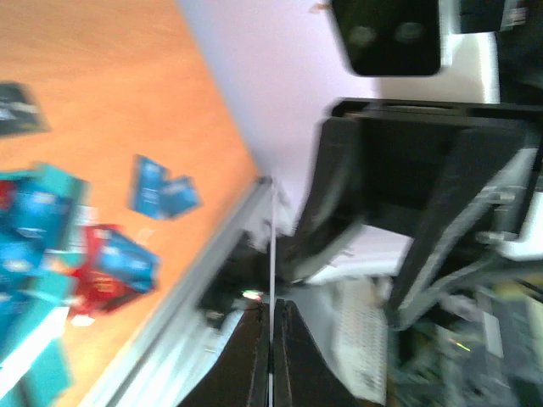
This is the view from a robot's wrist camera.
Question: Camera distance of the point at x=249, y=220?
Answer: roughly 67.8cm

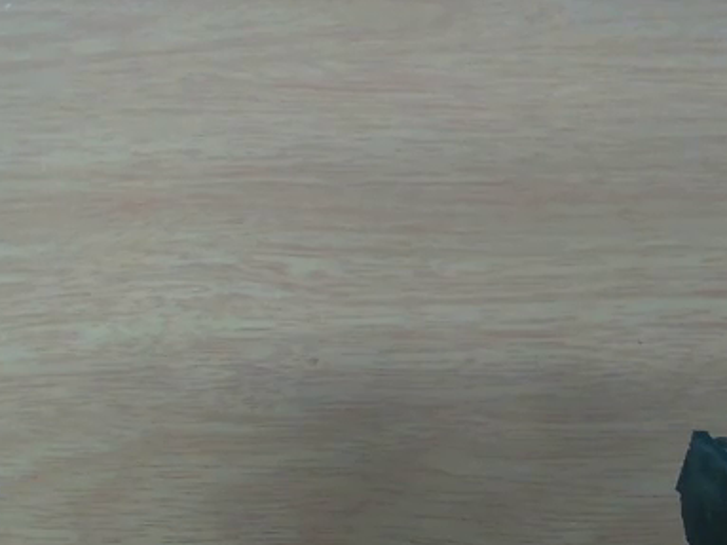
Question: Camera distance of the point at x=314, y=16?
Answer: roughly 25.5cm

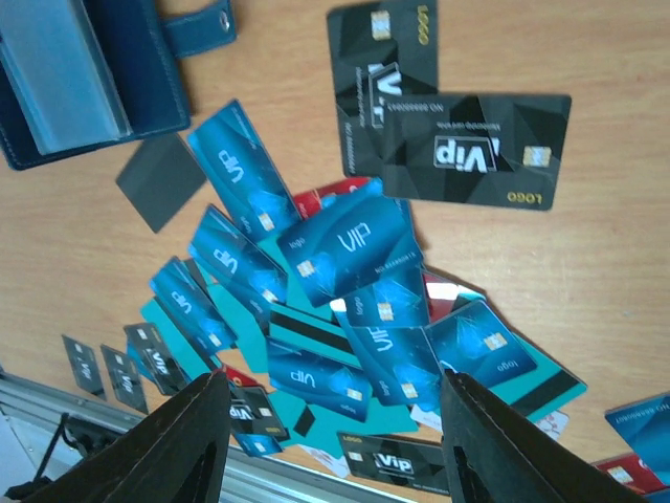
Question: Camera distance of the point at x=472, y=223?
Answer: roughly 21.7cm

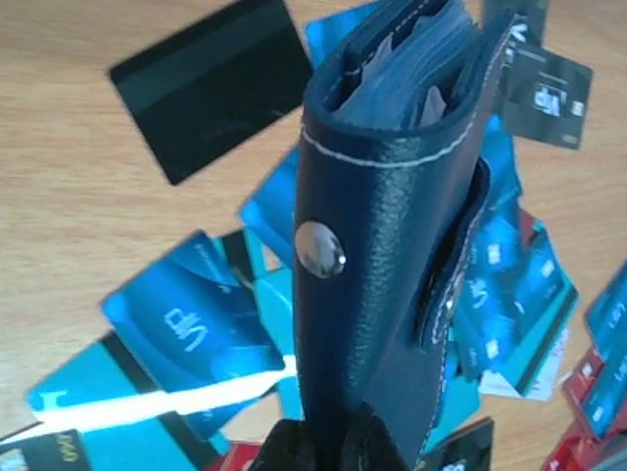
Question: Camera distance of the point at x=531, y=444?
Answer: roughly 44.7cm

